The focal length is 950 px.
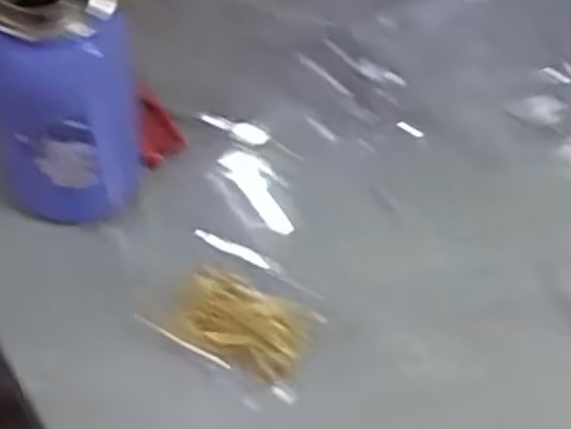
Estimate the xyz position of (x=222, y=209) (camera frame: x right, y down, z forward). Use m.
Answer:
(-0.036, -0.003, 0.553)

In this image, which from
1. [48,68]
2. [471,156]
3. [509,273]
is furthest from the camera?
[471,156]

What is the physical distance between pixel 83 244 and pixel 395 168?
195mm

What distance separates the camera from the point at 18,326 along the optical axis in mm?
516

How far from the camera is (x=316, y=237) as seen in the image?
0.56m

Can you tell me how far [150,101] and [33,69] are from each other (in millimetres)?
139

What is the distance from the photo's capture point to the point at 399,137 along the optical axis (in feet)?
1.98

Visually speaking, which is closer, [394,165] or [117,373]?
[117,373]

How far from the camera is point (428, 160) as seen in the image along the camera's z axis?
59.7 cm

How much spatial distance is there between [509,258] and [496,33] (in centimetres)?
16.3

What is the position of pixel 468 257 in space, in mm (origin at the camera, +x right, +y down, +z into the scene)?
(106, 25, 551)

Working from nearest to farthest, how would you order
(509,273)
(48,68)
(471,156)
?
(48,68) < (509,273) < (471,156)

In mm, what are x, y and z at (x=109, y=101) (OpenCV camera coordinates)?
(-93, -60, 507)

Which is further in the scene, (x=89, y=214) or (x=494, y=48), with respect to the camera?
(x=494, y=48)

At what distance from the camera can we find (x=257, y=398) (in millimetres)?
485

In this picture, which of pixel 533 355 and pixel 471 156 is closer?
pixel 533 355

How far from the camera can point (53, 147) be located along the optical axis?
49.7 centimetres

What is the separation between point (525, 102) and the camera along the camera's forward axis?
62.2 centimetres

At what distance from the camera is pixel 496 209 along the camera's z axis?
57.7cm

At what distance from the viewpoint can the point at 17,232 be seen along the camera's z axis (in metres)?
0.55

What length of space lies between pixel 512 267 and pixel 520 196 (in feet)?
0.18

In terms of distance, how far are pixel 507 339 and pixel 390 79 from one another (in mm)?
191

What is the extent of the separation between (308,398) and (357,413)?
0.03m
